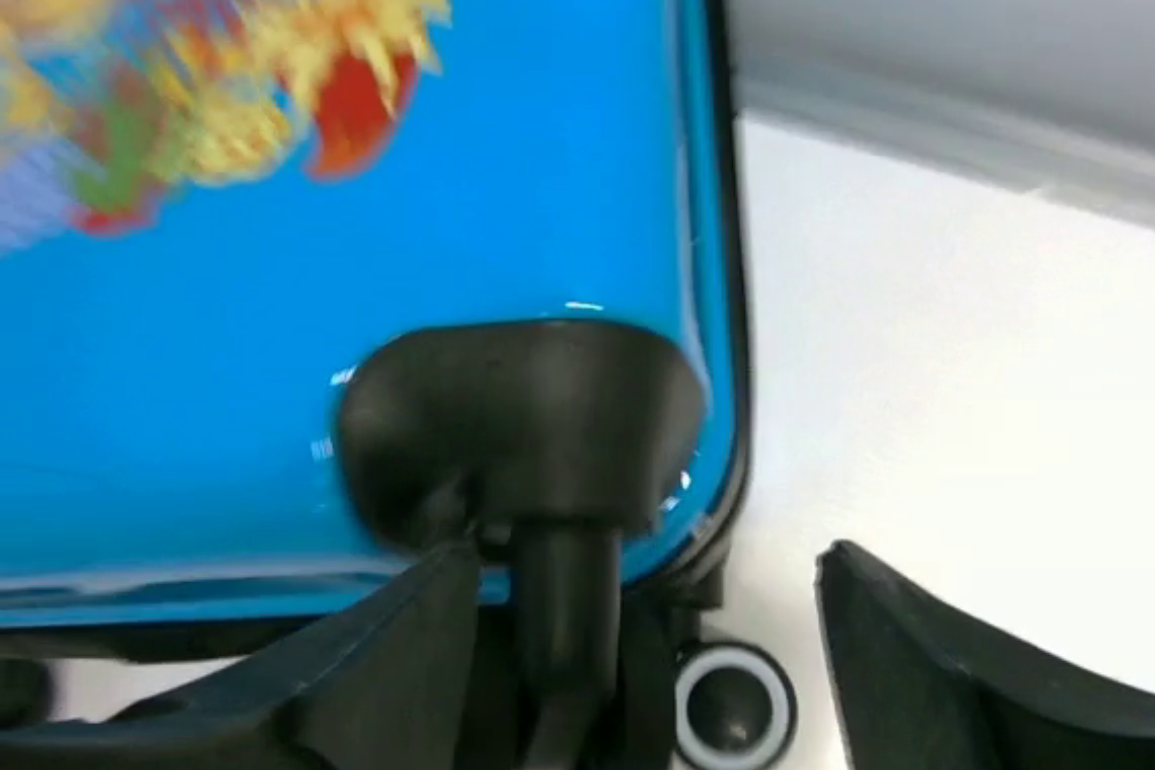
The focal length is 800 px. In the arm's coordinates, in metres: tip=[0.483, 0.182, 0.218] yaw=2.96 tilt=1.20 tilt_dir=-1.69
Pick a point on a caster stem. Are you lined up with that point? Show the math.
Caster stem: at (558, 594)
Where the gripper would land if lowered straight down: (727, 649)
Gap right in the image ≈ -0.019 m
Gap up in the image ≈ -0.006 m, ignoring height (the point only appears above the landing spot because of the viewpoint)
Image right, in the arm's axes = (cos(yaw), sin(yaw)) = (cos(2.96), sin(2.96)) = (-0.984, 0.181)
Image up, in the arm's axes = (-sin(yaw), cos(yaw)) = (-0.181, -0.984)
Move = gap right · image right + gap up · image up = -0.019 · (-0.984, 0.181) + (-0.006) · (-0.181, -0.984) = (0.020, 0.002) m
Goal = tip + move = (0.483, 0.182) + (0.020, 0.002) = (0.503, 0.184) m
Length of the move = √(0.020² + 0.002²) = 0.02010 m
Lined up (within 0.02 m)? 0.02010 ≥ 0.02, so no
